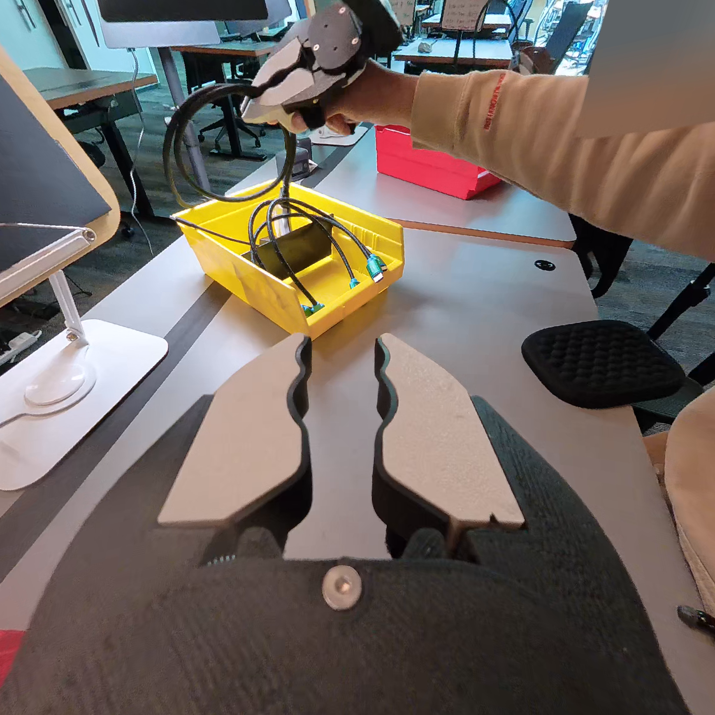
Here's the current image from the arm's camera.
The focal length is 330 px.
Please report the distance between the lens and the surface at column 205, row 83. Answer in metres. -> 2.907 metres.
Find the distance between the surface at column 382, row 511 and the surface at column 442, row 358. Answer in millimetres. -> 392 millimetres.
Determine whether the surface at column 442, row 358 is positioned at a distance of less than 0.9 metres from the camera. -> Yes.
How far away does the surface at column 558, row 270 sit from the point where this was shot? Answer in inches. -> 23.8 inches.
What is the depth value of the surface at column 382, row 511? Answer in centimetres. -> 7.6 centimetres.
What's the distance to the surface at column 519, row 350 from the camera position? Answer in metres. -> 0.467 metres.
